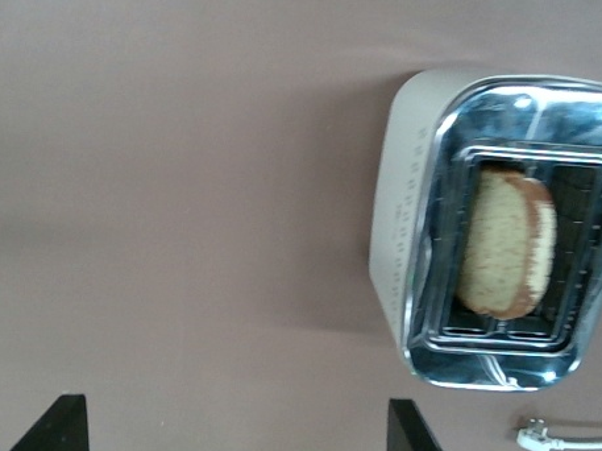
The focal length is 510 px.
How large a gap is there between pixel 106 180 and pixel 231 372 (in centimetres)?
27.2

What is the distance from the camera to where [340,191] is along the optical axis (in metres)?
0.55

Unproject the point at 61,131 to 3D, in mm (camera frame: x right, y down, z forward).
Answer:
(-249, -98, 515)

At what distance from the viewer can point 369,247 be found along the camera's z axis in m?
0.57

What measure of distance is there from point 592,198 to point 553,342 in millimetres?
118

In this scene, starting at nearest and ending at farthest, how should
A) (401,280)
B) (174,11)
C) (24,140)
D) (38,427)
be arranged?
1. (38,427)
2. (401,280)
3. (174,11)
4. (24,140)

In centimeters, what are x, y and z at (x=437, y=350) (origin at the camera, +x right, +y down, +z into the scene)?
(10.9, 9.9, 41.2)

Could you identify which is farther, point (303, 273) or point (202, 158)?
point (303, 273)

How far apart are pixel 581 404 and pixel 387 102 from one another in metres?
0.46

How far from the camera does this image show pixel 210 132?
522 mm

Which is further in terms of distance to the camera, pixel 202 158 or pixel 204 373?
pixel 204 373

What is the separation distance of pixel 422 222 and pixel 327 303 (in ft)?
0.79

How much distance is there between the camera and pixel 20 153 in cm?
52.0

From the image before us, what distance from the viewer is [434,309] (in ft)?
1.32

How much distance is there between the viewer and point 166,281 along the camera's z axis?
22.62 inches

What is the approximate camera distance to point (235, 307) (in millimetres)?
589

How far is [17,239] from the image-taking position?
1.807ft

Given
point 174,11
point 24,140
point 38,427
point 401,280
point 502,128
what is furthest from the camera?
point 24,140

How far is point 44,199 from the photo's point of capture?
53.8 centimetres

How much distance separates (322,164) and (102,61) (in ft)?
0.80

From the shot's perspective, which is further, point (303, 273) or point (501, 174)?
point (303, 273)

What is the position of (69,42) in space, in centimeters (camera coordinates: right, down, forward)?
(-22.8, -18.0, 48.8)

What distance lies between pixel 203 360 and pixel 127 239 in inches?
6.86
